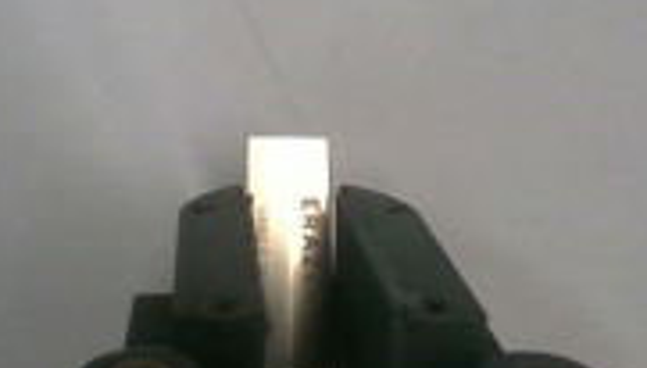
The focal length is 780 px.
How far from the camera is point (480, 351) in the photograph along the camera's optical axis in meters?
0.075

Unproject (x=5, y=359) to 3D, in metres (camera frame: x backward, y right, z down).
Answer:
(-0.118, -0.051, 0.028)

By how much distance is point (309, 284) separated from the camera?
0.315 ft

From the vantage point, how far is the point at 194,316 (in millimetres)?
74

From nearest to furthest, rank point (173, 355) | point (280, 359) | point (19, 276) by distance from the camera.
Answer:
point (173, 355) → point (280, 359) → point (19, 276)

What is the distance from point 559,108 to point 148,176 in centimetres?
6.8

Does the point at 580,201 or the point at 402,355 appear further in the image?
the point at 580,201

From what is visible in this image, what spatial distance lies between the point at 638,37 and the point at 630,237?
34mm

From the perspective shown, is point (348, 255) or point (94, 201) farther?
point (94, 201)

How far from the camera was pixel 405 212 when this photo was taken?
0.096 meters

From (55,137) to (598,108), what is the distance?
9.0 cm

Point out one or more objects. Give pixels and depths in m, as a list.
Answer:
- small white eraser-like block (287, 169): 0.099 m

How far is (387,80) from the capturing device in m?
0.133

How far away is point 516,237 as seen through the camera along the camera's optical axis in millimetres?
128

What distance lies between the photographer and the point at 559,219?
12.9 centimetres

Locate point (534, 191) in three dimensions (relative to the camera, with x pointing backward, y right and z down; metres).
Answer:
(-0.130, 0.033, 0.001)

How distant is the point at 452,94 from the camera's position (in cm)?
13.3
